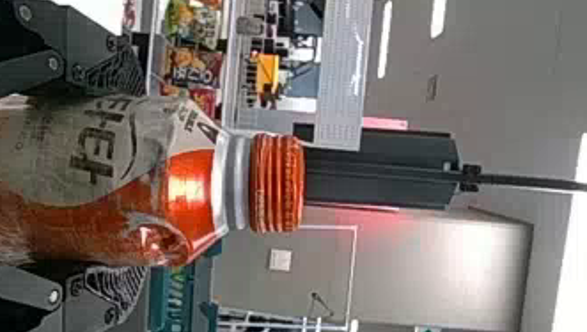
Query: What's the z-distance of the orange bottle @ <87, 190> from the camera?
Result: 0.12m
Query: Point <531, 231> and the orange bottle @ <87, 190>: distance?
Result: 2.77m
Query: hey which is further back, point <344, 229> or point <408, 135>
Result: point <344, 229>
